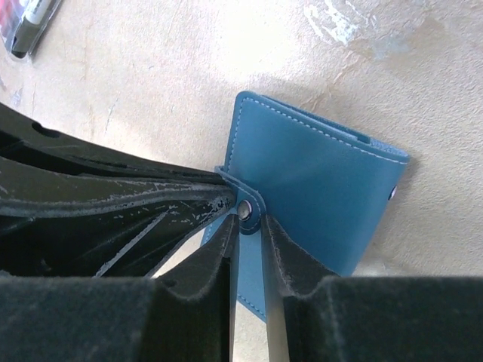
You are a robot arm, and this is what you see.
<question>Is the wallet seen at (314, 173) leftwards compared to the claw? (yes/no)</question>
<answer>No</answer>
